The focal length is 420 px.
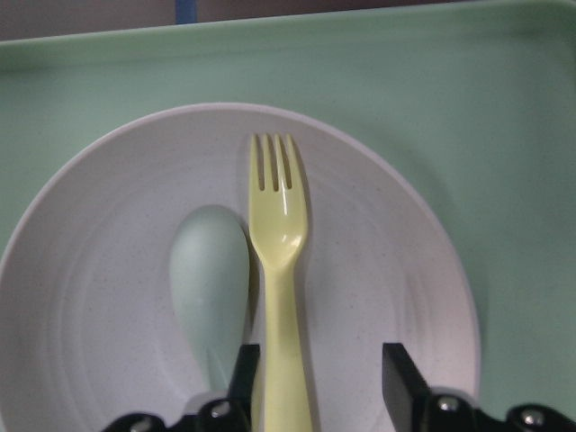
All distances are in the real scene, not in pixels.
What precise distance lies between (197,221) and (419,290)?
3.94 inches

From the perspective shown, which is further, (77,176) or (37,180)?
(37,180)

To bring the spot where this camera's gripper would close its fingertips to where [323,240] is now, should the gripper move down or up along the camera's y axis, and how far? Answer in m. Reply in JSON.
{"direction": "up", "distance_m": 0.048}

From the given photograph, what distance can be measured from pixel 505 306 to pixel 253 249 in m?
0.12

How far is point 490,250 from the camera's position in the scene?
185 mm

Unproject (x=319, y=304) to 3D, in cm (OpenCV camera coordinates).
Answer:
(1.3, 3.9, 18.6)

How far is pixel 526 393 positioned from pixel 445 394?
0.10 metres

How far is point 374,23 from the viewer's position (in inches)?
7.38

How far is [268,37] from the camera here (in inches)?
7.55

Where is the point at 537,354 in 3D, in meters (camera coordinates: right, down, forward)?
(0.109, 0.060, 0.183)

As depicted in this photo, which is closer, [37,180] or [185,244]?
[185,244]

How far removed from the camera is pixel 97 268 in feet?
0.63

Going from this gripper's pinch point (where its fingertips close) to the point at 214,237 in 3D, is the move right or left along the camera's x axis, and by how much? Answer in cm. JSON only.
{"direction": "left", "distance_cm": 4.4}

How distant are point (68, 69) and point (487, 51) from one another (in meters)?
0.20

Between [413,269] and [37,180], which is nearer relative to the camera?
[413,269]

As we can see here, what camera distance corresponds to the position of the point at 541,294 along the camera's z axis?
7.21 inches

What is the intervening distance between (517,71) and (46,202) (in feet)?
0.69

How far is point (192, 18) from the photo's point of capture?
19.8 cm

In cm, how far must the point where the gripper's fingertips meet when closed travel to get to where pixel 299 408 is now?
3.1

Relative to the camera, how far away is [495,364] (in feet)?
0.60

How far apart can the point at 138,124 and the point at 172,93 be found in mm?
36

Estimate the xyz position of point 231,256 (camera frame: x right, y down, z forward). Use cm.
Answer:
(-2.5, 1.7, 17.9)

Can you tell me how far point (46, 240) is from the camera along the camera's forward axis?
0.588ft

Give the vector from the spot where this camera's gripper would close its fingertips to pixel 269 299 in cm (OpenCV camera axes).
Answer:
(-2.1, -2.2, 2.2)

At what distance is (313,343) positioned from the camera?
186 millimetres
